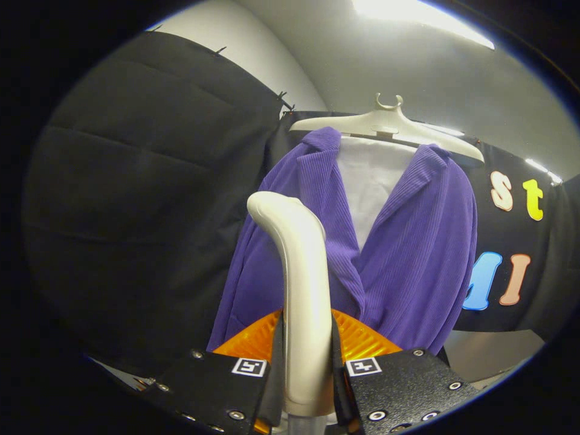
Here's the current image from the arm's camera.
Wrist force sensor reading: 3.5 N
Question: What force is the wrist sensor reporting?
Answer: The wrist sensor is reporting a force of 3.5 N.

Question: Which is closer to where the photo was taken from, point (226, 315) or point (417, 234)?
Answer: point (417, 234)

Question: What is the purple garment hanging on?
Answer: A white hanger

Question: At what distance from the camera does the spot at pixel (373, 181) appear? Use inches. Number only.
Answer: 10.5

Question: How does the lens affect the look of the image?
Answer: The wide-angle lens curves the scene and leaves dark, rounded corners.

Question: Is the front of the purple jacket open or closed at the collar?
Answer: Open

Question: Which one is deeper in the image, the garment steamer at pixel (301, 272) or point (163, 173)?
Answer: point (163, 173)

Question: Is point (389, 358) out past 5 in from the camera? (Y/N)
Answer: N.

